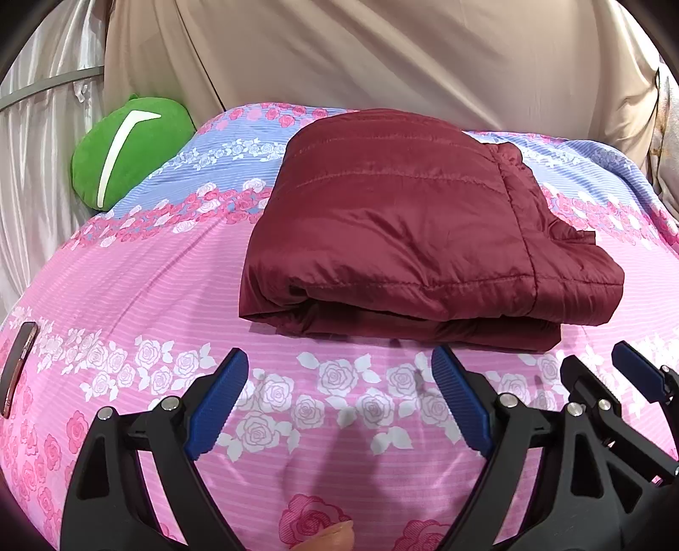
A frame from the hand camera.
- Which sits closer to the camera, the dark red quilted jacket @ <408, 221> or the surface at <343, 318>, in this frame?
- the dark red quilted jacket @ <408, 221>
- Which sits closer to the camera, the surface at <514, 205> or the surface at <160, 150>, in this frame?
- the surface at <514, 205>
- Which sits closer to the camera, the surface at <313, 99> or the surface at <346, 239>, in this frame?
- the surface at <346, 239>
